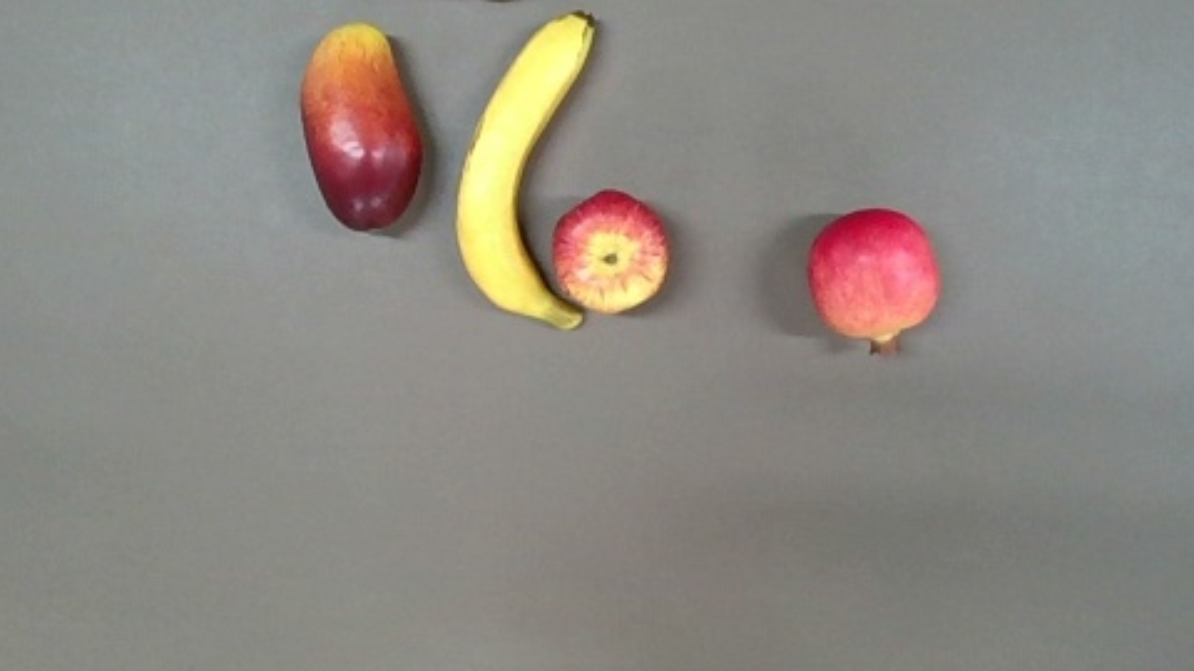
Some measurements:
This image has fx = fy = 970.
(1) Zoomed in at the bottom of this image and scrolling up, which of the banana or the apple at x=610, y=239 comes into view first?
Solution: the apple
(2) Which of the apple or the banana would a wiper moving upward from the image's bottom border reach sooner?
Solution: the apple
